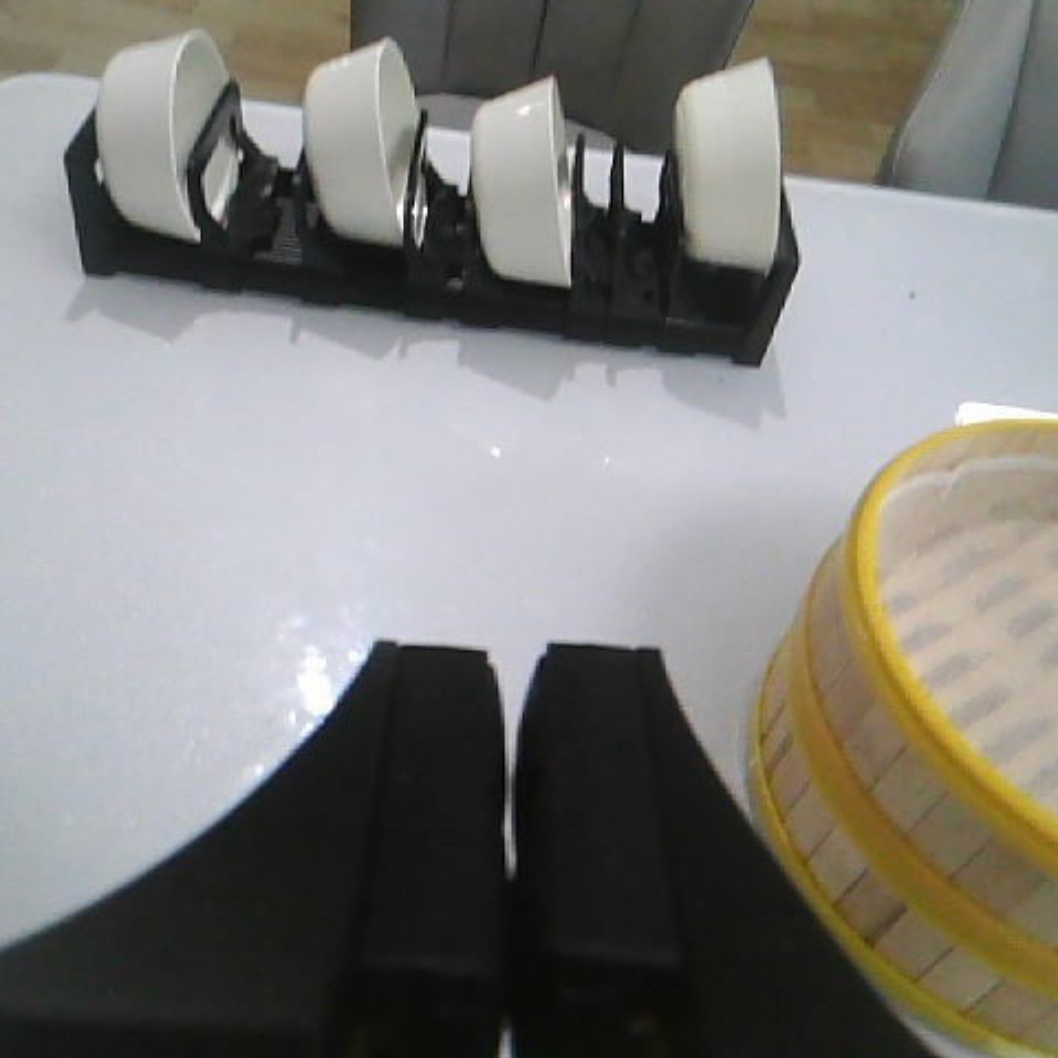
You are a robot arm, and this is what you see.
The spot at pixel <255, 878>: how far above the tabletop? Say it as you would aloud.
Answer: thirty-three centimetres
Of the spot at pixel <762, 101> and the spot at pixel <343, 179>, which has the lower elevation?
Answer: the spot at pixel <343, 179>
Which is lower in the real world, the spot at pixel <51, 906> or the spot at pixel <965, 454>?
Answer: the spot at pixel <51, 906>
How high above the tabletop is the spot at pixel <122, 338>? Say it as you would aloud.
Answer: zero centimetres
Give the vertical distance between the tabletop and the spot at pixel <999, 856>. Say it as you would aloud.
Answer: eleven centimetres
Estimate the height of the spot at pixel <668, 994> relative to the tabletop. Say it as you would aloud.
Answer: thirty-three centimetres
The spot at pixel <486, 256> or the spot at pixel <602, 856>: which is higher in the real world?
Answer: the spot at pixel <602, 856>
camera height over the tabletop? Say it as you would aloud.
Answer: forty-one centimetres
